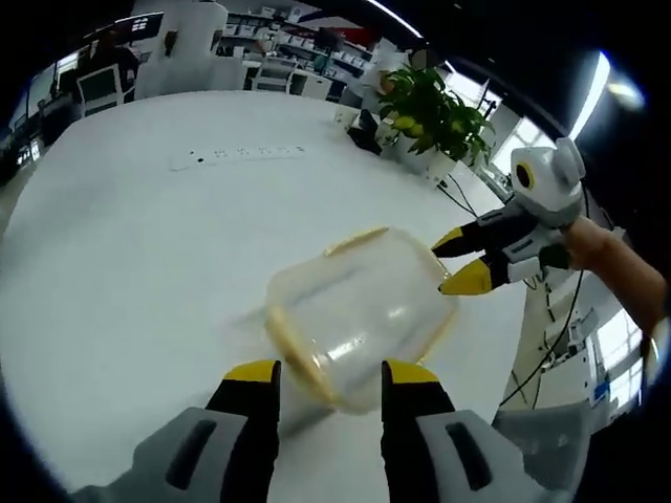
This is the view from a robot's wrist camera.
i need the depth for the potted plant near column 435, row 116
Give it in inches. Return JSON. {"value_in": 17.8}
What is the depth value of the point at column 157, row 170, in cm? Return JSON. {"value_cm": 24.2}
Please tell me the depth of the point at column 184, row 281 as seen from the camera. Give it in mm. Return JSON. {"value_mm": 176}
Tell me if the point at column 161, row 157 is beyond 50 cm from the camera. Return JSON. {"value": false}
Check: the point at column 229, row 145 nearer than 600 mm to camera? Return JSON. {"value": true}
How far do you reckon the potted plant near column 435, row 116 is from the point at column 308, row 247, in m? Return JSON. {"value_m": 0.509}
